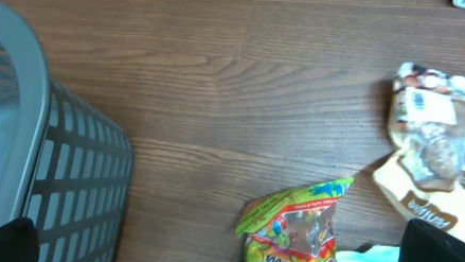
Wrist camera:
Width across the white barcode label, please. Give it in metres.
The white barcode label: about 0.035 metres.

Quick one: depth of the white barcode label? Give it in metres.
0.391 metres, roughly.

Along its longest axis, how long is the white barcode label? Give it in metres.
I'd put the white barcode label at 0.053 metres.

